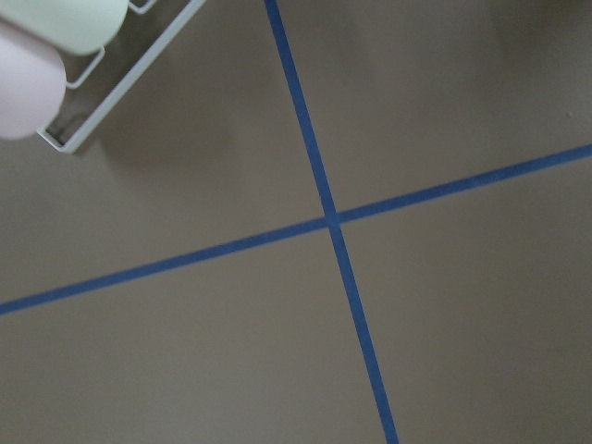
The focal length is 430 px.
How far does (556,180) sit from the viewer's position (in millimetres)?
358

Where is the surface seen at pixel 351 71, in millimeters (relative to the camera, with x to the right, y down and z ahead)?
(46, -126, 354)

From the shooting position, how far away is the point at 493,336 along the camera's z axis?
35.9 cm

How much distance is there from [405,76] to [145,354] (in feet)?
1.029

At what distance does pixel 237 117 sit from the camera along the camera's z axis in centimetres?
35.3

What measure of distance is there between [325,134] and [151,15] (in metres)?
0.172

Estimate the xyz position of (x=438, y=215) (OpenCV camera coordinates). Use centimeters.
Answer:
(11.8, -0.8, 35.7)

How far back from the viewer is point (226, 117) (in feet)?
1.156

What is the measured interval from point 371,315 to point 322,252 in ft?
0.217

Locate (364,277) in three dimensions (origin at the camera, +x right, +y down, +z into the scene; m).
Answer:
(0.057, 0.044, 0.356)

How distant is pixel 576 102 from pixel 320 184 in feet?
0.738

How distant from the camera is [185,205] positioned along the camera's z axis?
0.353 m

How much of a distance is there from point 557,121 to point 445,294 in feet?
0.563

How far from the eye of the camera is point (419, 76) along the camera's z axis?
13.97 inches

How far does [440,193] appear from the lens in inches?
14.02

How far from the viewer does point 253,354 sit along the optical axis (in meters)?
0.355

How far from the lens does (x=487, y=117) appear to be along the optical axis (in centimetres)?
35.6

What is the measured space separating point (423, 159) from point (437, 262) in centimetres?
8.6
